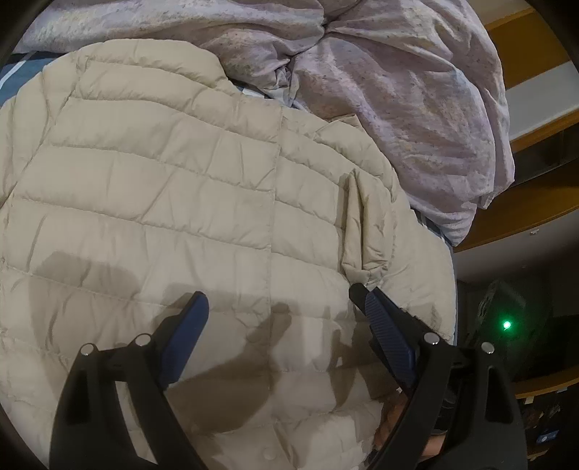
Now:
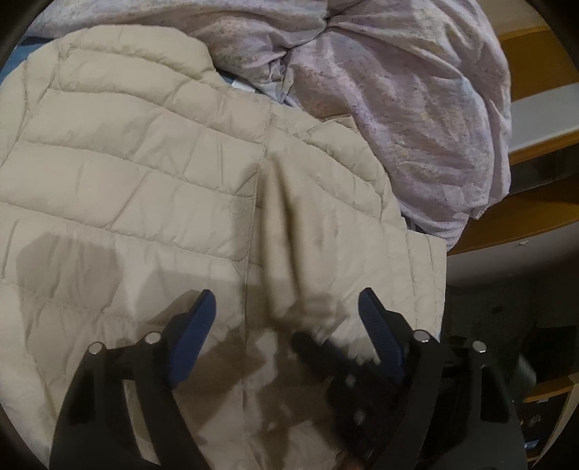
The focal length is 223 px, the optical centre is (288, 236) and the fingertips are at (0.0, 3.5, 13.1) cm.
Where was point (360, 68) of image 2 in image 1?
[359, 69]
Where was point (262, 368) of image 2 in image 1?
[288, 352]
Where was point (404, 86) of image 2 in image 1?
[402, 83]
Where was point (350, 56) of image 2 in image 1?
[349, 59]
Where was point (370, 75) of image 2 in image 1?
[369, 75]
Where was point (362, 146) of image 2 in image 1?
[368, 143]
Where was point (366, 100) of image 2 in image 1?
[368, 99]
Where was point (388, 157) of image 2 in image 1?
[393, 152]
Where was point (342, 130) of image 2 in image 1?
[348, 129]
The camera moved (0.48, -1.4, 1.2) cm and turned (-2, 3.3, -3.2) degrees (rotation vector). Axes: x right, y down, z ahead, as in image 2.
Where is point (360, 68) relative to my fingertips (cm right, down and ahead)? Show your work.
Match in image 1: (359, 69)
Lens distortion: too large to triangulate
Estimated depth ≈ 19.0 cm
Right of the camera ≈ 8.2 cm
Down from the camera ≈ -19.1 cm
From the fingertips = (right, down, depth) − fingertips = (8.2, -19.1, 19.0) − (0.0, 3.5, 13.1) = (8.2, -22.6, 5.9) cm
Between the fingers? no
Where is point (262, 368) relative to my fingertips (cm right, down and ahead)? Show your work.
Match in image 1: (288, 352)
Lens distortion: too large to triangulate
Estimated depth ≈ 13.4 cm
Right of the camera ≈ -1.8 cm
Down from the camera ≈ 9.2 cm
From the fingertips = (right, down, depth) − fingertips = (-1.8, 9.2, 13.4) − (0.0, 3.5, 13.1) = (-1.8, 5.7, 0.3) cm
Between the fingers? no
